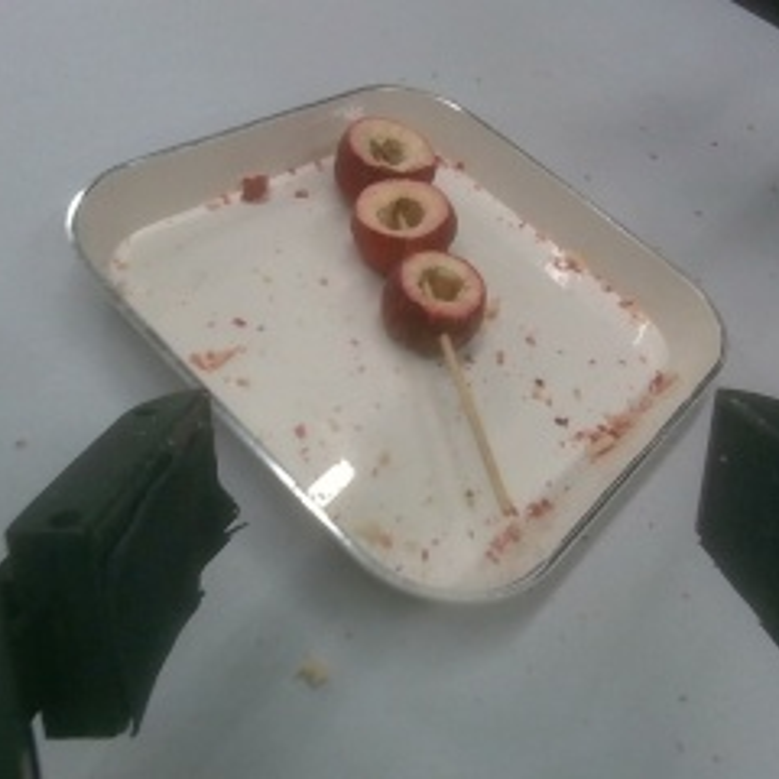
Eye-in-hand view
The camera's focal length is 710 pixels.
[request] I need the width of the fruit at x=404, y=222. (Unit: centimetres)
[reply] 3 centimetres
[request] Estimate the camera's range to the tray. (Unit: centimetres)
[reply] 20 centimetres
